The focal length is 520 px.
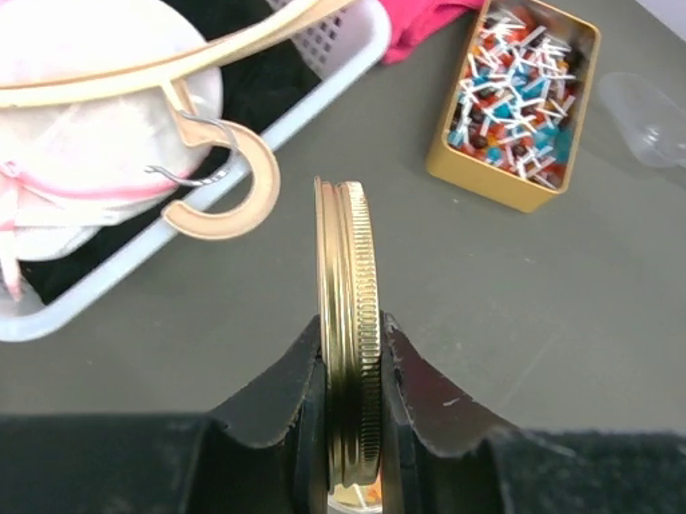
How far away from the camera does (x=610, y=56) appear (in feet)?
1.814

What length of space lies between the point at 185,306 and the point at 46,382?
0.366 ft

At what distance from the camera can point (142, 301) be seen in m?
0.408

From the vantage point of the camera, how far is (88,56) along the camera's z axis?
0.333 metres

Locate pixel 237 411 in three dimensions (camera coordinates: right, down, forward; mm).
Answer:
(-16, 24, 80)

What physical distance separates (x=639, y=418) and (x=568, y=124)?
270mm

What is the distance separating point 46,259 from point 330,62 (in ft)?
0.869

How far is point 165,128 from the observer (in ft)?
1.110

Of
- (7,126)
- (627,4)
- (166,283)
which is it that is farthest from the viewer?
(627,4)

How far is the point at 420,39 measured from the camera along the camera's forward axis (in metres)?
0.493

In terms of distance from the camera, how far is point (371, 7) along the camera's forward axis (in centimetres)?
38.8

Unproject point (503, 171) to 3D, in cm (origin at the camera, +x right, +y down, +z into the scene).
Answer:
(13.4, -7.1, 43.4)

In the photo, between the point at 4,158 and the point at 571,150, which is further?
the point at 571,150

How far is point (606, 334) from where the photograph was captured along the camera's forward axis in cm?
46.4

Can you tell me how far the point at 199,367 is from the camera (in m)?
0.402

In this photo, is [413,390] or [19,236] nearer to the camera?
[413,390]

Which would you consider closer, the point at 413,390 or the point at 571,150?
the point at 413,390

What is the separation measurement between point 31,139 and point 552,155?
1.365ft

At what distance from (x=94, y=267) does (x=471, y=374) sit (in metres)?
0.300

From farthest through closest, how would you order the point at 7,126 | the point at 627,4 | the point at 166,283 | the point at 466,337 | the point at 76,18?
the point at 627,4, the point at 466,337, the point at 166,283, the point at 76,18, the point at 7,126

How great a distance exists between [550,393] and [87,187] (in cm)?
39.0

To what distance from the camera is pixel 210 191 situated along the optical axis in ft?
1.078

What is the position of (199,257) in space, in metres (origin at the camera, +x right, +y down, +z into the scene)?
(-0.116, 0.000, 0.424)
